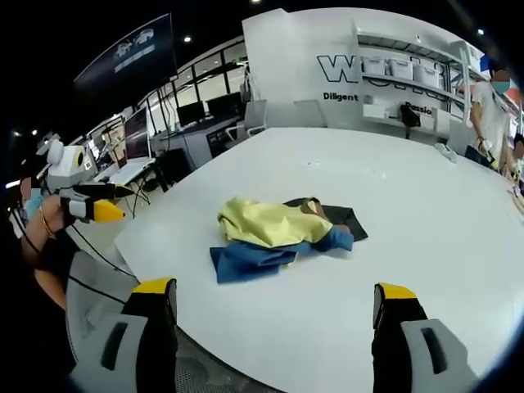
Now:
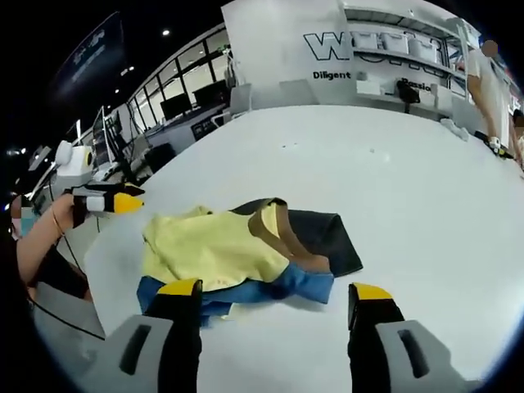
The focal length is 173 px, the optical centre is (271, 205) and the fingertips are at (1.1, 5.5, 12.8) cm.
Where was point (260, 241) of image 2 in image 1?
[314, 215]
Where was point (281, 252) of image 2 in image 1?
[327, 221]
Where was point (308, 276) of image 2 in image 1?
[341, 233]
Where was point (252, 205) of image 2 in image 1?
[296, 201]
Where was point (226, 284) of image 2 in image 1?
[293, 241]
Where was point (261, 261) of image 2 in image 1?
[316, 226]
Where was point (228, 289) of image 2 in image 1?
[293, 245]
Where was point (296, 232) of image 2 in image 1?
[328, 217]
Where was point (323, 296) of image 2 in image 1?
[349, 246]
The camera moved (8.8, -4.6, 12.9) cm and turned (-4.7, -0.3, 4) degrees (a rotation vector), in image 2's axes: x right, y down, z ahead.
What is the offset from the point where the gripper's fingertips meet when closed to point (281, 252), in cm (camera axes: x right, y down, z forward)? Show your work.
Match in image 1: (327, 221)
Lens distortion: small
Without the rotation = (327, 221) rotated by (4.7, 0.3, -4) degrees = (328, 203)
Shift in y = 203 − 252 = -49 px
Pixels from centre = 203 − 205 = -2 px
Depth = (focal length × move down − pixels from centre × move ahead) ÷ shift = (173 × (-4.6) − (-2) × 12.9) ÷ (-49) = (-795.8 − (-25.8)) ÷ (-49) = -770 ÷ (-49) = 15.7 cm
Right of the camera = (x − centre x) × depth ÷ focal length = (281 − 271) × 15.7 ÷ 173 = 0.9 cm
Down from the camera = (y − centre y) × depth ÷ focal length = (252 − 205) × 15.7 ÷ 173 = 4.3 cm
From the fingertips = (right, down, depth) − fingertips = (0.9, 4.3, 15.7) − (1.1, 5.5, 12.8) = (-0.2, -1.2, 2.9) cm
Between the fingers? no
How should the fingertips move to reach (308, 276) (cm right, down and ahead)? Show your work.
Match in image 1: (341, 233)
Lens distortion: small
Without the rotation = (341, 233) rotated by (4.7, 0.3, -4) degrees = (343, 214)
Shift in y = 214 − 276 = -62 px
Pixels from centre = 214 − 205 = 9 px
Depth = (focal length × move down − pixels from centre × move ahead) ÷ shift = (173 × (-4.6) − 9 × 12.9) ÷ (-62) = (-795.8 − 116.1) ÷ (-62) = -911.9 ÷ (-62) = 14.7 cm
Right of the camera ≈ 3.3 cm
Down from the camera ≈ 6.5 cm
From the fingertips = (right, down, depth) − fingertips = (3.3, 6.5, 14.7) − (1.1, 5.5, 12.8) = (2.2, 1.0, 1.9) cm
Between the fingers? no
